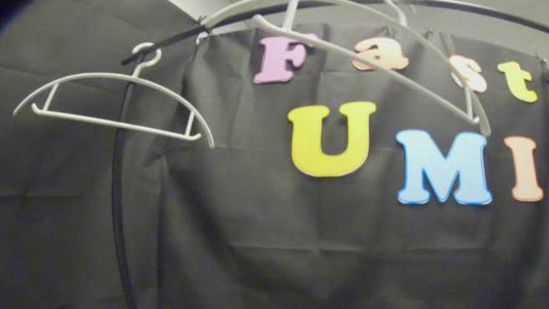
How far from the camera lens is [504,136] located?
72.9 cm

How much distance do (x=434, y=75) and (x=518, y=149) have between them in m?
0.484

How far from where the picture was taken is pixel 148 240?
851 millimetres

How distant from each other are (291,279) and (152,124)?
85.6 cm

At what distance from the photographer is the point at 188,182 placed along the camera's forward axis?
37.49 inches

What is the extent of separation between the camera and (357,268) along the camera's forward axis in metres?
0.708

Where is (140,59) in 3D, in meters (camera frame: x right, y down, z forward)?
(-0.269, -0.231, 0.457)

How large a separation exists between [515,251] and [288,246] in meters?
0.783

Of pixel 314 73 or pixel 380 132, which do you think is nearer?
pixel 380 132

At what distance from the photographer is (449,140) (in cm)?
80.0

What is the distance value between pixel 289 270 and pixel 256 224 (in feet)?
0.647

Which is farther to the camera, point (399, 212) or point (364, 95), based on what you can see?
point (364, 95)

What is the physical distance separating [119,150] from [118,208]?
114 mm

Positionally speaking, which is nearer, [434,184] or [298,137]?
[434,184]

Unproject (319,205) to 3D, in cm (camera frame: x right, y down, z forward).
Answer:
(14.4, 18.5, 82.9)

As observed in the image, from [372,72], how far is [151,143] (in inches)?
36.58

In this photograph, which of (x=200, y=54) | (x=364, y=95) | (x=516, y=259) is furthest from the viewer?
(x=200, y=54)

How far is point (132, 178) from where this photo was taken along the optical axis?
86.6cm

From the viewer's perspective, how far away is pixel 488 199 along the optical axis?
26.22 inches

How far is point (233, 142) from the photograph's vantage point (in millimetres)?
997

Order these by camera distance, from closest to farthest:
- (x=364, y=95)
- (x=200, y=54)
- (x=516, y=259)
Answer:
(x=516, y=259), (x=364, y=95), (x=200, y=54)

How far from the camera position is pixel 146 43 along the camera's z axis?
450mm

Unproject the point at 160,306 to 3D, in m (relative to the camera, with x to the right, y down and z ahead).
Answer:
(-0.462, 0.598, 0.779)
